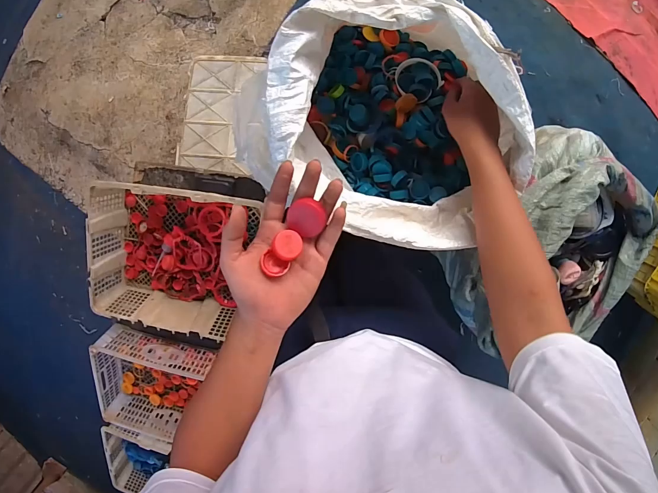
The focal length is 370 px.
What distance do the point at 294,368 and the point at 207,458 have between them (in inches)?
6.18

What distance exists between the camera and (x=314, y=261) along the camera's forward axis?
379 mm

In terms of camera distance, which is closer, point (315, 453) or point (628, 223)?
point (315, 453)

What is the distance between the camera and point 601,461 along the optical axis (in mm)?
164

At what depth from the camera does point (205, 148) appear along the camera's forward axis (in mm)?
990

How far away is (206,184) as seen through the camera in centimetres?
90.3

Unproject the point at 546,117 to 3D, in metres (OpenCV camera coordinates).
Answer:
(0.952, -0.567, 1.325)

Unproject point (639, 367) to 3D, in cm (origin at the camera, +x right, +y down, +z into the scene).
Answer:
(172.9, 70.0, 140.5)

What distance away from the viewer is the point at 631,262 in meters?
0.658

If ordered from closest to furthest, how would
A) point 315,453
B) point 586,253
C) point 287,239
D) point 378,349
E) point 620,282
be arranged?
point 315,453, point 287,239, point 378,349, point 620,282, point 586,253

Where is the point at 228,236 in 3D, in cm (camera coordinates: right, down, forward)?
(-10.0, -1.0, 35.4)

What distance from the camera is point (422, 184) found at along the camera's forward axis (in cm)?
57.9

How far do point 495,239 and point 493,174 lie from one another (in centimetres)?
8.6

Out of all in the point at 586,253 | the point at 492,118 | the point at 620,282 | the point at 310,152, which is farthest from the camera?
the point at 586,253

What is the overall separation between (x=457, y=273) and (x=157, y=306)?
774 mm

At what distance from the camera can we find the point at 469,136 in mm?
443

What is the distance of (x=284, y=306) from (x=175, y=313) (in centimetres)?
62.9

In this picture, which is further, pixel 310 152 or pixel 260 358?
pixel 310 152

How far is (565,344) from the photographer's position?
28.7 centimetres

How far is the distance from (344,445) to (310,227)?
20.9 cm

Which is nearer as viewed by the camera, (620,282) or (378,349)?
(378,349)

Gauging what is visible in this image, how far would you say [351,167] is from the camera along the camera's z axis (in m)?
0.612

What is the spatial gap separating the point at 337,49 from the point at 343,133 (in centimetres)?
16.8
